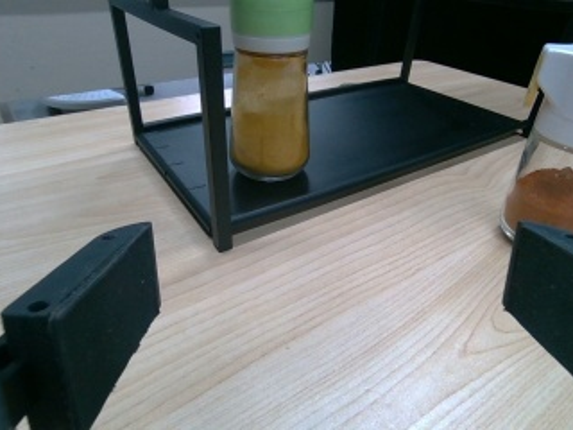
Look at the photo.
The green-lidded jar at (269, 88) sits 0.325 m from the camera.
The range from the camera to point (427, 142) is 0.468 m.
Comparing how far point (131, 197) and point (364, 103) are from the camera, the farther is point (364, 103).
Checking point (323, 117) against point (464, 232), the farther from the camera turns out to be point (323, 117).
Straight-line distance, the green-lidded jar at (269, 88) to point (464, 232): 0.210 m.
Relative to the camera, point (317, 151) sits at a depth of 0.441 m.
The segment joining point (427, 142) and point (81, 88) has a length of 1.359 m.
